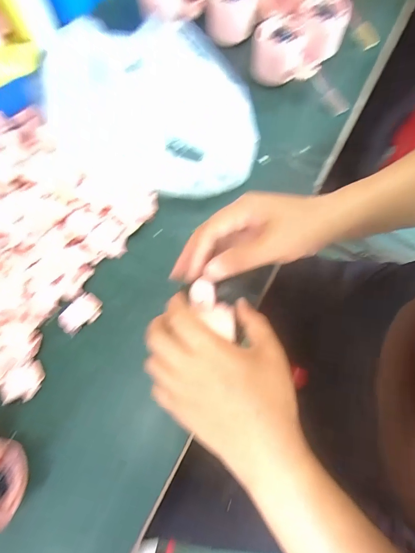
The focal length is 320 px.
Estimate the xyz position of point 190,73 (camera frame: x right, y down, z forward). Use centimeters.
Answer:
(-2.0, -24.3, 37.9)

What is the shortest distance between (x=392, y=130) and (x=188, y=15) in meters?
0.897

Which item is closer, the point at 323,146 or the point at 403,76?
the point at 323,146

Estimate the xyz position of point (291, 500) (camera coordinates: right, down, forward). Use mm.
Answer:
(58, 154, 219)

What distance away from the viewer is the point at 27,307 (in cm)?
32.1

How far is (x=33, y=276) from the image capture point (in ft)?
1.072

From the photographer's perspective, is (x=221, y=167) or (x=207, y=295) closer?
(x=207, y=295)

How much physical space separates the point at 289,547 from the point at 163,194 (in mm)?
327

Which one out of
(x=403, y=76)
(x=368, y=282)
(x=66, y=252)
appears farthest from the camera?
(x=403, y=76)

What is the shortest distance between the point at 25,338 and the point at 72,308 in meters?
0.052

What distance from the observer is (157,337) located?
10.03 inches

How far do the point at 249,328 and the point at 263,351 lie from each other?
2.4 centimetres

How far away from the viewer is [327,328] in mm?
450

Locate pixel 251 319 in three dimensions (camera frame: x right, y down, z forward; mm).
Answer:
(38, 38, 275)

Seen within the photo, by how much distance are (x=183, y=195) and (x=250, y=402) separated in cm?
22.7

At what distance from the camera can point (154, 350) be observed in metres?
0.256

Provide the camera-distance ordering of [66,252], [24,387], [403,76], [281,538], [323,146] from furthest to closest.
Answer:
[403,76], [323,146], [66,252], [24,387], [281,538]

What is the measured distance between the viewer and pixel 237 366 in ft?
0.790

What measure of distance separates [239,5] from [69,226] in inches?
14.06

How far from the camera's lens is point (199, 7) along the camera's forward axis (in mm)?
429

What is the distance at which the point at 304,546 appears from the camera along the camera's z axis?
21.6 cm

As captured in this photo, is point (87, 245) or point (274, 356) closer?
point (274, 356)

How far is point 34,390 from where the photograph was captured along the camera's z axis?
0.301m
